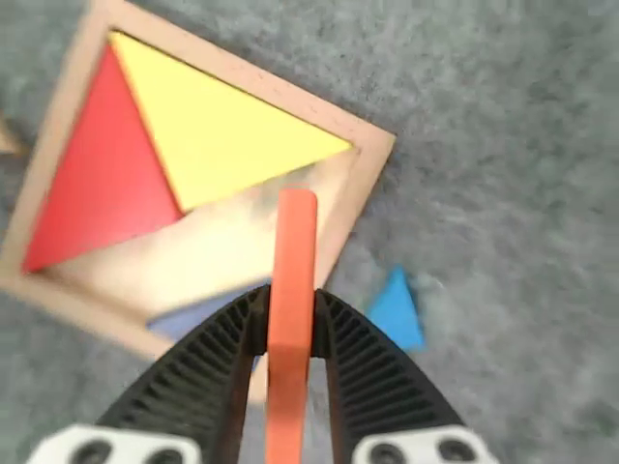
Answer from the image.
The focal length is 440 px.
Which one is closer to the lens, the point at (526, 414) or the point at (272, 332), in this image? The point at (272, 332) is closer.
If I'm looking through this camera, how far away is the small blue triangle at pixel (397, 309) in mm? Roughly 186mm from the viewpoint.
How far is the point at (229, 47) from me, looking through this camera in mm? It's roughly 176mm from the lens.
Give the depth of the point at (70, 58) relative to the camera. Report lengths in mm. Maybe 171mm.
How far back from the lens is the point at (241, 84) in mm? That's 169mm.
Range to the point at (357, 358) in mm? About 98mm.
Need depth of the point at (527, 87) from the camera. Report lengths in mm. About 176mm from the camera.
